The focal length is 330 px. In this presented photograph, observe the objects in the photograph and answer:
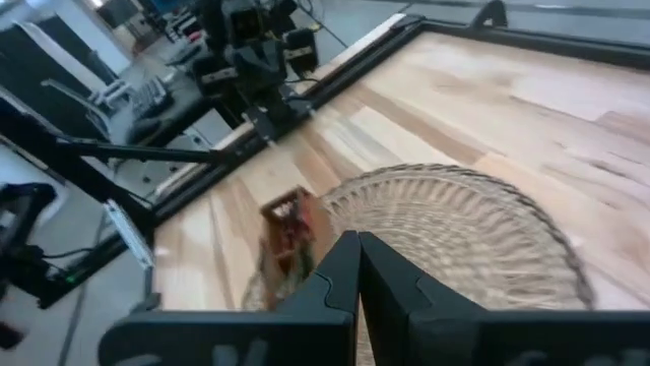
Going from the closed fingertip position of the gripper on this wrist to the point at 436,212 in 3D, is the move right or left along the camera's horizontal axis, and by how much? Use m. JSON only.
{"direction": "right", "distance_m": 0.120}

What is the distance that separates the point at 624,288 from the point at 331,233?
28.7cm

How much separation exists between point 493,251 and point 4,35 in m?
4.409

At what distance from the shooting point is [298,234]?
0.371 m

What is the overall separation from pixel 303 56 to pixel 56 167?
1.531 ft

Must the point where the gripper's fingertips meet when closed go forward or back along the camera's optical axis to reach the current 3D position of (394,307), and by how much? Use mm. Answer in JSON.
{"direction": "back", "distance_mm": 43}

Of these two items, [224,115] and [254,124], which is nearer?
[254,124]

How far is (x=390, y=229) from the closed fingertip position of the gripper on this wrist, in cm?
30.8

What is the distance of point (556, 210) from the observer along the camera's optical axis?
12.98 inches

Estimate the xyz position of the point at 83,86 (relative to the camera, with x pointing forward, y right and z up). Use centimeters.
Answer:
(339.3, -253.3, 102.9)

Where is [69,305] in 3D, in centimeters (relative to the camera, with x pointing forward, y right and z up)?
(67.7, -53.5, -25.0)

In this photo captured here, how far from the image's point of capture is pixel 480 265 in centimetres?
32.4

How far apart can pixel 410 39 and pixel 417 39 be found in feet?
0.060

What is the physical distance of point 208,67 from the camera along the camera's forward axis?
45.9 centimetres

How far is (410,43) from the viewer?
28.05 inches

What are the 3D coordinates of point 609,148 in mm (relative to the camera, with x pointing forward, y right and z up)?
(346, 302, 39)

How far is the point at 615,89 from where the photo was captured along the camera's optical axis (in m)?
0.390

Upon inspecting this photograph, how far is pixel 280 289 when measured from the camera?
35.8 cm

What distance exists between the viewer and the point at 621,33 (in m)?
1.623

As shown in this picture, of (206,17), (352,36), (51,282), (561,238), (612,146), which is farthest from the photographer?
(352,36)

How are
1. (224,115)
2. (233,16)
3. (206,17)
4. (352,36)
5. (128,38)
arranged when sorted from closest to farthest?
(233,16) → (206,17) → (224,115) → (352,36) → (128,38)

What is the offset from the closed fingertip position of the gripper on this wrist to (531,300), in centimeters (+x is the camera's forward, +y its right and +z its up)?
(17.4, 16.8, -8.1)

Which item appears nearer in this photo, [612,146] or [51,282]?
[612,146]

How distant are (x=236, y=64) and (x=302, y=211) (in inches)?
9.33

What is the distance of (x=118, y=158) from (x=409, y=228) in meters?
0.535

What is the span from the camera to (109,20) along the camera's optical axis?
4.093 metres

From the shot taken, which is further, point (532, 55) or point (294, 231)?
point (532, 55)
